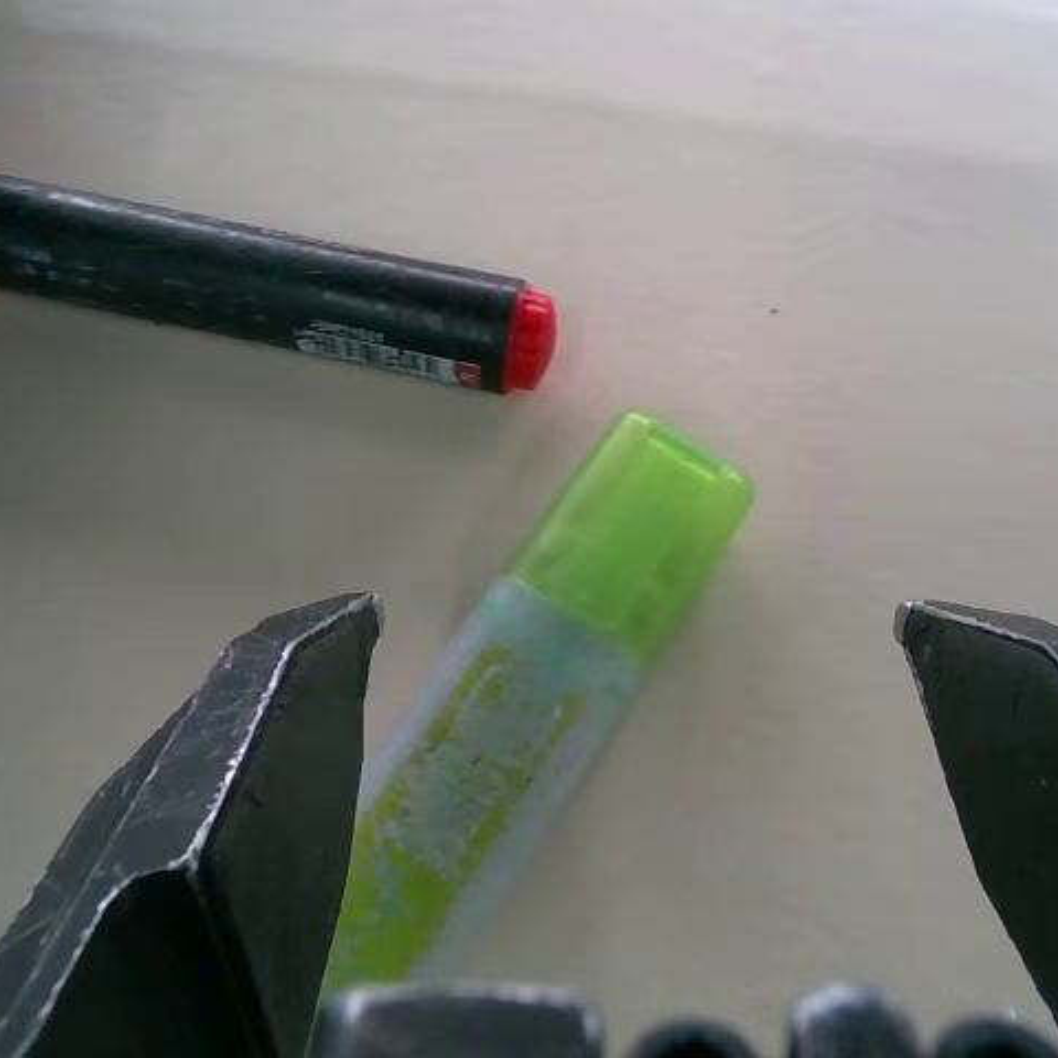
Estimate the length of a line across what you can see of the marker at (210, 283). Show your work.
Physical size ≈ 1.7 cm
Endpoints: (201, 329), (223, 221)
Size in the image = √((223 − 201)² + (329 − 221)²) = 110 px
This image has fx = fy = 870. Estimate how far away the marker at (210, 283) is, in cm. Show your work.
Distance = focal length × physical size / size in the image = 870 × 1.7 / 110 = 13.4 cm
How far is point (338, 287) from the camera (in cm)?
13.5
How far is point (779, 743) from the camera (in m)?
0.127
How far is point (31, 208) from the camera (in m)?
0.135
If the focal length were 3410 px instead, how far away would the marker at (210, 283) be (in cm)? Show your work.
Distance = focal length × physical size / size in the image = 3410 × 1.7 / 110 = 52.7 cm
